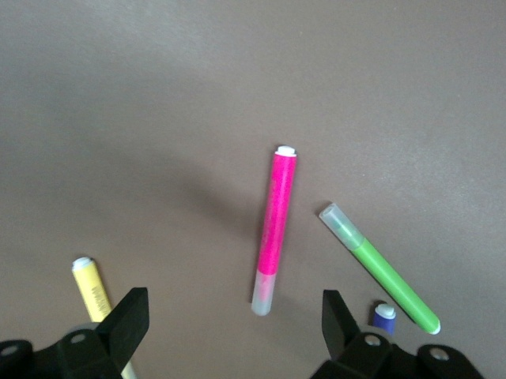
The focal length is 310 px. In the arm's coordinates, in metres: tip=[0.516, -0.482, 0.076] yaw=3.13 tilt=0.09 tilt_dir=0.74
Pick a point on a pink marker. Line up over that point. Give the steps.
Pink marker: at (276, 229)
Going straight down, the gripper lands at: (248, 257)
Gap right in the image ≈ 0.022 m
Gap up in the image ≈ 0.025 m
Image right, in the arm's axes = (cos(yaw), sin(yaw)) = (cos(3.13), sin(3.13)) = (-1.000, 0.012)
Image up, in the arm's axes = (-sin(yaw), cos(yaw)) = (-0.012, -1.000)
Move = gap right × image right + gap up × image up = 0.022 × (-1.000, 0.012) + 0.025 × (-0.012, -1.000) = (-0.022, -0.025) m
New position = tip + move = (0.516, -0.482) + (-0.022, -0.025) = (0.494, -0.507) m
Distance to move = √((-0.022)² + (-0.025)²) = 0.033 m
Lined up before moving (within 0.02 m)? 0.033 ≥ 0.02, so no
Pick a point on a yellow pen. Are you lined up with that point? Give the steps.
Yellow pen: at (95, 290)
Going straight down, the gripper lands at: (248, 257)
Gap right in the image ≈ -0.126 m
Gap up in the image ≈ -0.027 m
Image right, in the arm's axes = (cos(yaw), sin(yaw)) = (cos(3.13), sin(3.13)) = (-1.000, 0.012)
Image up, in the arm's axes = (-sin(yaw), cos(yaw)) = (-0.012, -1.000)
Move = gap right × image right + gap up × image up = -0.126 × (-1.000, 0.012) + (-0.027) × (-0.012, -1.000) = (0.126, 0.025) m
New position = tip + move = (0.516, -0.482) + (0.126, 0.025) = (0.642, -0.457) m
Distance to move = √(0.126² + 0.025²) = 0.128 m
Lined up (within 0.02 m)? 0.128 ≥ 0.02, so no
